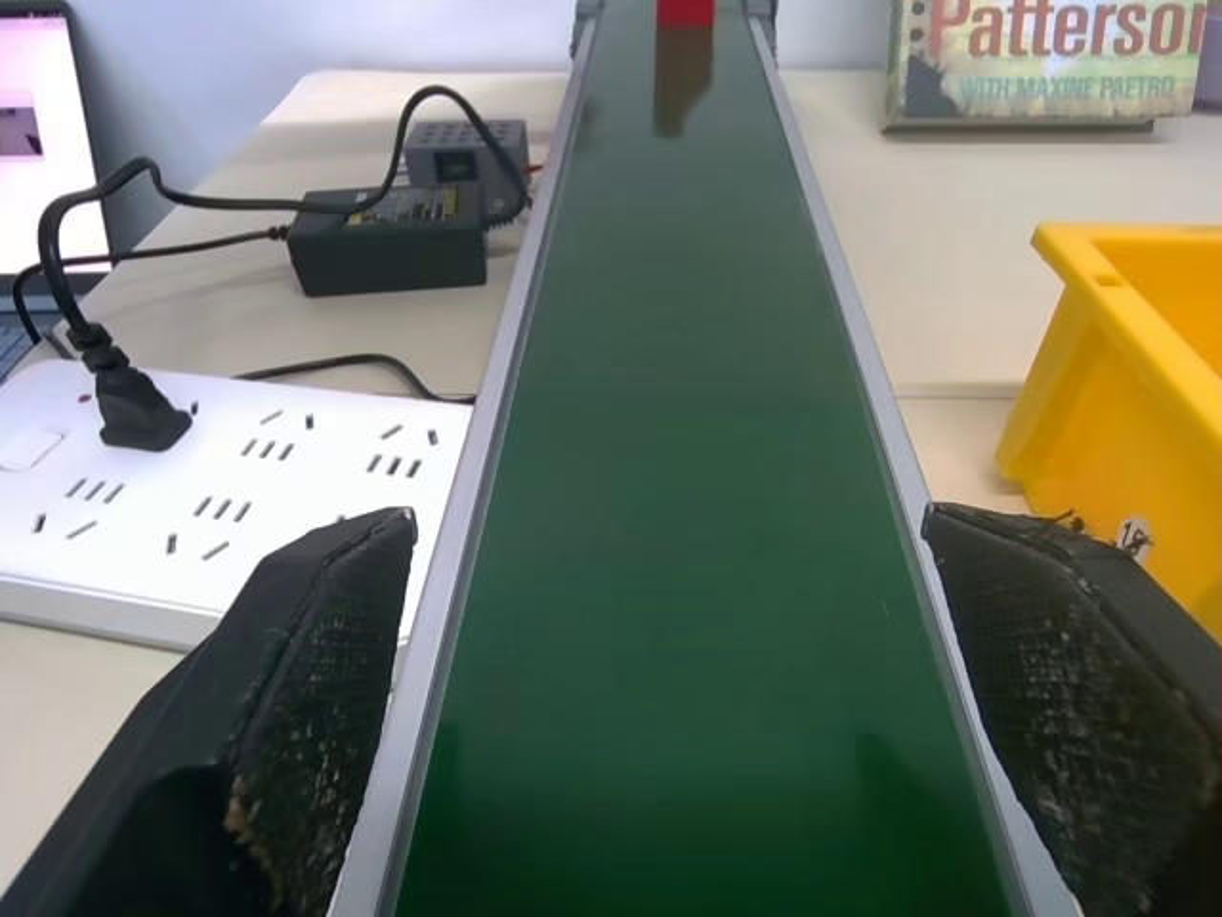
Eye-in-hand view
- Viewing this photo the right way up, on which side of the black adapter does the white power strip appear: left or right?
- Left
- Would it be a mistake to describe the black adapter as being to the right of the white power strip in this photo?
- No
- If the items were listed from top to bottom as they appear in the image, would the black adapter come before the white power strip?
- Yes
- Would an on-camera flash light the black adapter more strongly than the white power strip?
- No
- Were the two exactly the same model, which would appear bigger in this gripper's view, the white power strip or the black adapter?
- The white power strip
